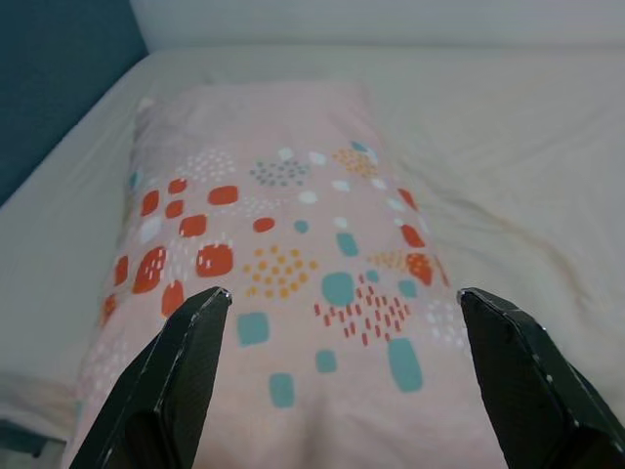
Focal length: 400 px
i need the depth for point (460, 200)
The camera is separated from point (460, 200) by 22.8 in.
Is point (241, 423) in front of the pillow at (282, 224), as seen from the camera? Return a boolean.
true
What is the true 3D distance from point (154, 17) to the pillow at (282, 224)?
Between point (154, 17) and the pillow at (282, 224), the distance is 34.1 in.
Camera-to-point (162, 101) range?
The range from the camera to point (162, 101) is 23.5 in.
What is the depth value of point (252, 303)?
Point (252, 303) has a depth from the camera of 12.2 in.
